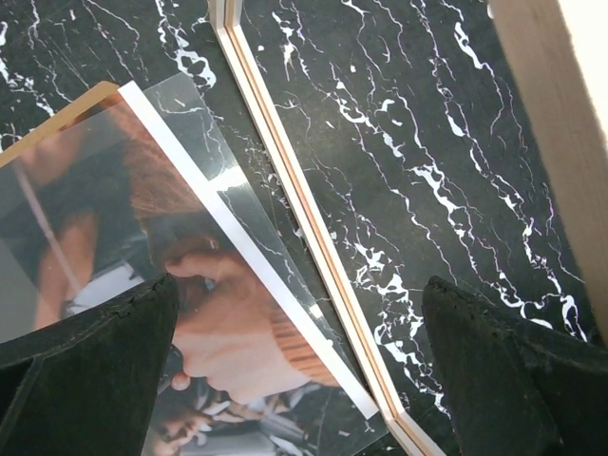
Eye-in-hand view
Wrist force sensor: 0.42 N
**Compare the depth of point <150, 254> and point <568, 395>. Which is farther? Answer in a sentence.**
When point <150, 254> and point <568, 395> are compared by camera distance, the farther is point <150, 254>.

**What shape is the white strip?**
Long, thin and straight

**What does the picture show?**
Two dark gripper fingers are above a black marble-patterned surface with a light wooden frame, a clear sheet and a printed picture of hands.

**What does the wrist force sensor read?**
The wrist force sensor reads 0.42 N.

